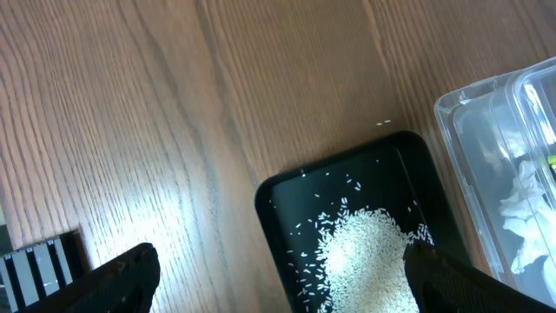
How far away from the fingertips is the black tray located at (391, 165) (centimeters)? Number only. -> 26.3
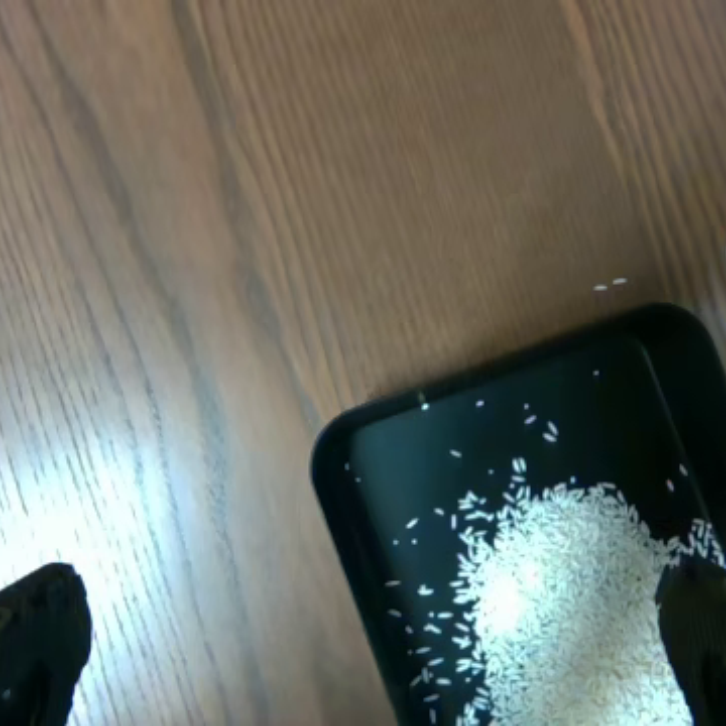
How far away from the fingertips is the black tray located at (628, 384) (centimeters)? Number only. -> 26.2
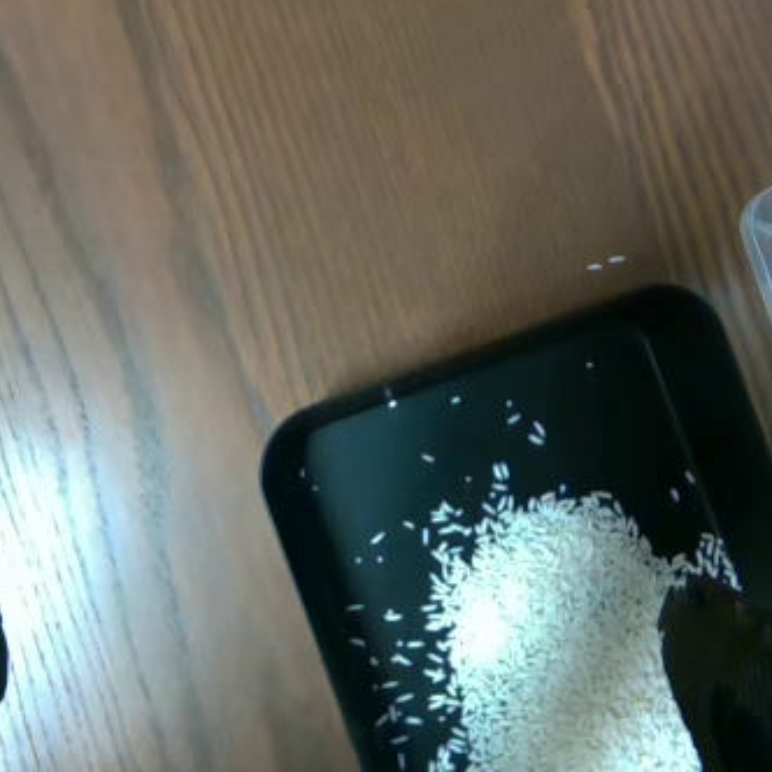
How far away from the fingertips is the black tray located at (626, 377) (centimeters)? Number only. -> 26.3
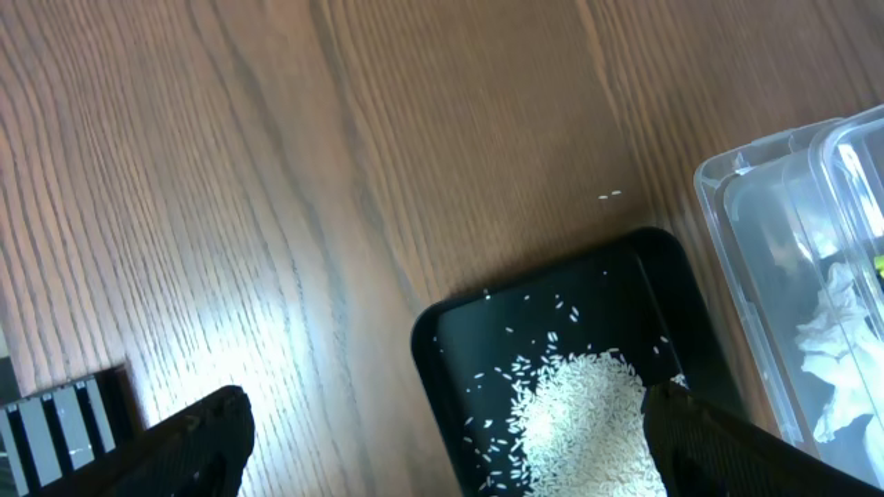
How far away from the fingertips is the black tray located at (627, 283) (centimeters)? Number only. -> 26.2
